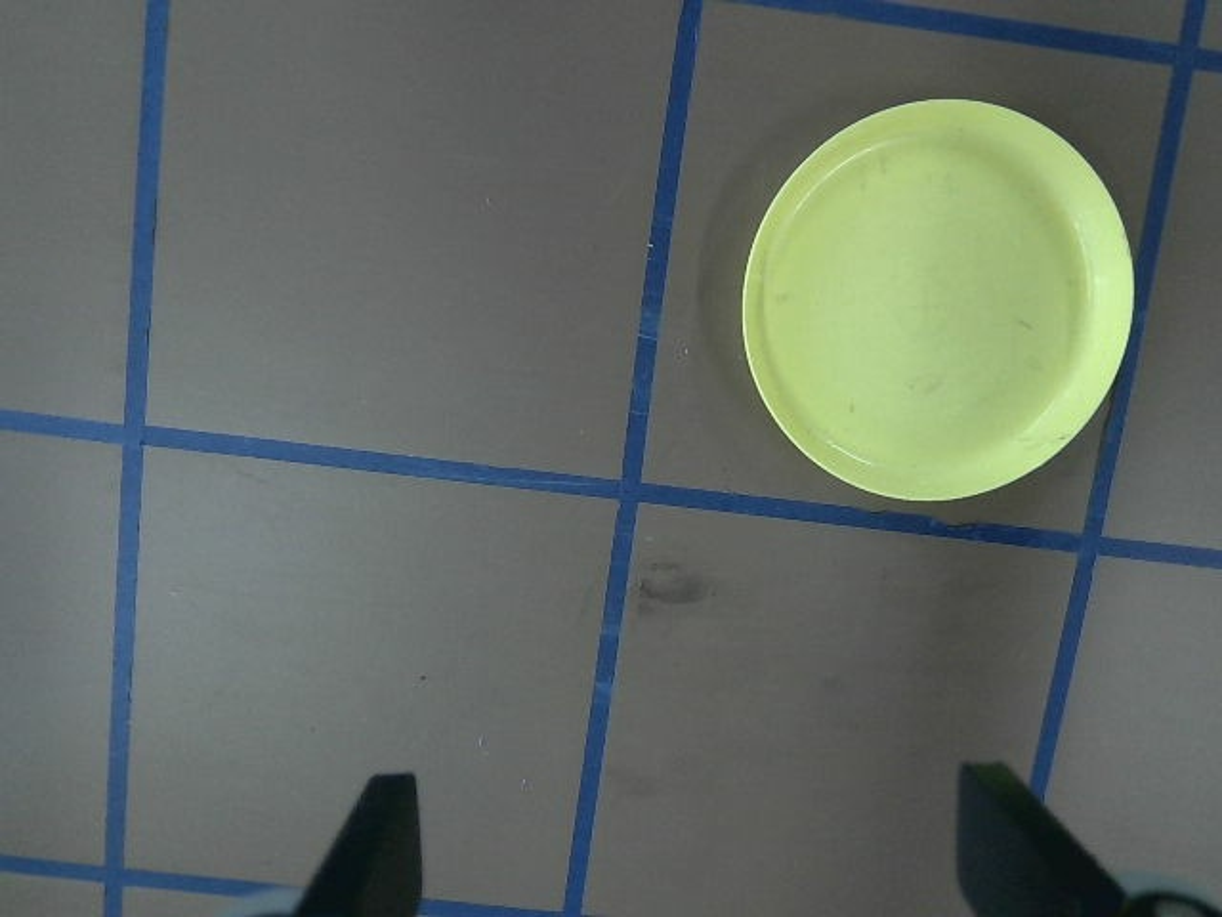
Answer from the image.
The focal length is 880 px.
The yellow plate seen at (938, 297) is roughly 0.186 m across.
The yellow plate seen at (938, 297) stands 0.016 m high.
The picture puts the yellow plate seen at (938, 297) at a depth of 0.431 m.
